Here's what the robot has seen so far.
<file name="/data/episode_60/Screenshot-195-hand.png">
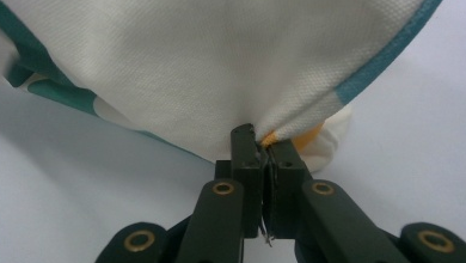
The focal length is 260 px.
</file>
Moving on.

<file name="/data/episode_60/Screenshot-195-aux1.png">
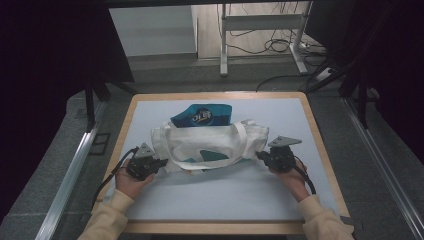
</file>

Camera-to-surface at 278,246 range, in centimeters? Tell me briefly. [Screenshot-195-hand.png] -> The surface at 278,246 sits about 12.8 cm away.
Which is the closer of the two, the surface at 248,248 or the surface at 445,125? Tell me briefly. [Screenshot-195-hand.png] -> The surface at 248,248, I think.
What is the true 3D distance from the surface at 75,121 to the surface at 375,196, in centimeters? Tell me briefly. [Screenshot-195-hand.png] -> 19.5 cm or so.
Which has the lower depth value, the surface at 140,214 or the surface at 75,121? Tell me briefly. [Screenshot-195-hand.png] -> The surface at 140,214 is nearer the lens.
